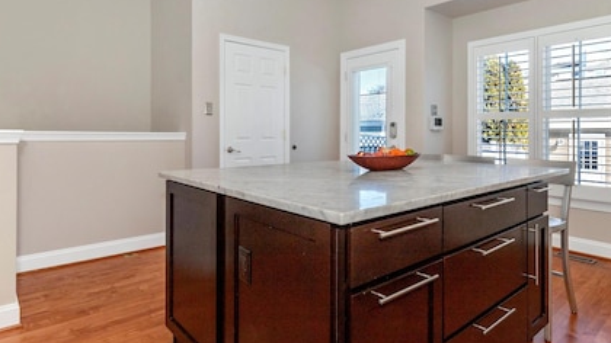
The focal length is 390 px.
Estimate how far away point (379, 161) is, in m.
1.979
